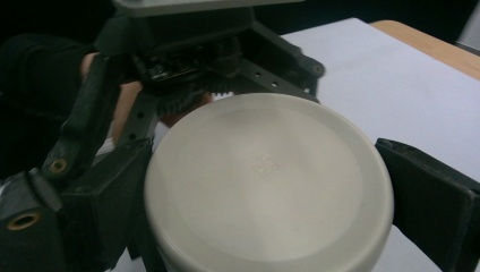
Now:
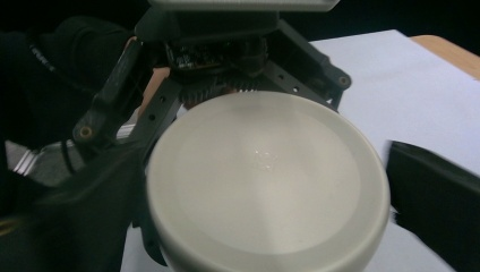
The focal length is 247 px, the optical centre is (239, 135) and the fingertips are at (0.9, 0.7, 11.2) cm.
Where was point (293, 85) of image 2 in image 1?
[272, 81]
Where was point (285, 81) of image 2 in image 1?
[263, 77]
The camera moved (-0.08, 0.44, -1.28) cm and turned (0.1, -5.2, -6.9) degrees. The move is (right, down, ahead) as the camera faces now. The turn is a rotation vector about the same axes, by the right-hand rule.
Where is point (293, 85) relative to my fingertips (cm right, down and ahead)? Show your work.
Same point in image 1: (272, 81)
Lens distortion: small
With the camera's turn undone = (272, 81) rotated by (-0.1, 5.2, 6.9) degrees = (301, 86)
Parallax in x = 301 - 293 = 8 px, too small to triangulate
Depth by eye ≈ 14.2 cm
Right of the camera = (x - centre x) × depth / focal length = (293 - 239) × 14.2 / 247 = 3.1 cm
Down from the camera = (y - centre y) × depth / focal length = (85 - 135) × 14.2 / 247 = -2.9 cm
From the fingertips = (right, down, depth) - fingertips = (3.1, -2.9, 14.2) - (0.9, 0.7, 11.2) = (2.2, -3.6, 3.0) cm
Would closing now pinch that exact spot? no
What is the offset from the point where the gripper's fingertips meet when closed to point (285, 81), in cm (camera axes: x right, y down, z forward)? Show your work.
Same point in image 1: (263, 77)
Lens distortion: small
With the camera's turn undone = (263, 77) rotated by (-0.1, 5.2, 6.9) degrees = (293, 81)
Parallax in x = 293 - 285 = 8 px, too small to triangulate
Depth by eye ≈ 14.2 cm
Right of the camera = (x - centre x) × depth / focal length = (285 - 239) × 14.2 / 247 = 2.6 cm
Down from the camera = (y - centre y) × depth / focal length = (81 - 135) × 14.2 / 247 = -3.1 cm
From the fingertips = (right, down, depth) - fingertips = (2.6, -3.1, 14.2) - (0.9, 0.7, 11.2) = (1.7, -3.8, 3.0) cm
Would closing now pinch that exact spot? no
